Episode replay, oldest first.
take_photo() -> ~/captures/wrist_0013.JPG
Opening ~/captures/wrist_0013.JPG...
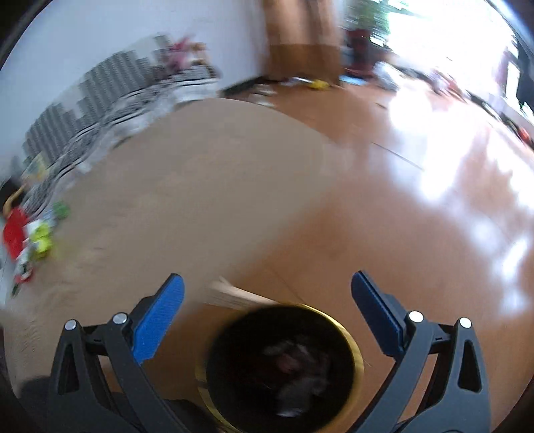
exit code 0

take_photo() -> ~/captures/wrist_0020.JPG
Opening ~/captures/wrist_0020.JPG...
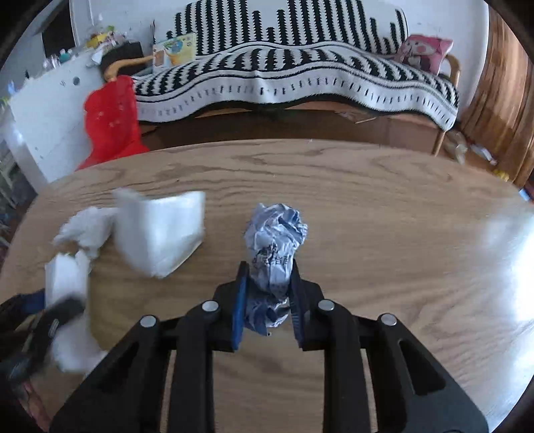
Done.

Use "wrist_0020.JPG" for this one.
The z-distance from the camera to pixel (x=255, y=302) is 4 inches.
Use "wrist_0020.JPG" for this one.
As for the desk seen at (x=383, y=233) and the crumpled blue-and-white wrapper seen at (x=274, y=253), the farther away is the desk.
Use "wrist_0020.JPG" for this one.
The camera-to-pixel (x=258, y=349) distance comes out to 4 inches.
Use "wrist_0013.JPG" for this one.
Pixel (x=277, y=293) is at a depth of 24 inches.
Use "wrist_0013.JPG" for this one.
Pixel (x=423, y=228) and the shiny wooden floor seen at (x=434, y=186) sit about 11 inches from each other.
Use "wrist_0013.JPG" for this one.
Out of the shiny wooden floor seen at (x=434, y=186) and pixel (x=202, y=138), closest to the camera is pixel (x=202, y=138).
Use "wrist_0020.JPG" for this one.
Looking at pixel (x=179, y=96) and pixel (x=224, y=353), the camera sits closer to pixel (x=224, y=353).
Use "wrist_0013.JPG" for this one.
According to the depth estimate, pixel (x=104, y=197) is 11 inches from the camera.
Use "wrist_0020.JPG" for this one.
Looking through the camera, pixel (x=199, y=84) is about 24 inches away.
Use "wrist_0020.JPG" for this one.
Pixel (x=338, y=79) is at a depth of 22 inches.
